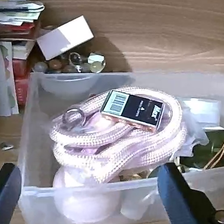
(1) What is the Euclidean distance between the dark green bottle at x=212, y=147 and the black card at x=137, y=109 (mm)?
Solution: I get 80 mm.
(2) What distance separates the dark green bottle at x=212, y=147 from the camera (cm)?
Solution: Roughly 20.5 cm from the viewpoint.
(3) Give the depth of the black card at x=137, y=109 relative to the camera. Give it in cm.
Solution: Looks like 20.0 cm.
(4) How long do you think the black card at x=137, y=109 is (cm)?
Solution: I'd guess 5.0 cm.
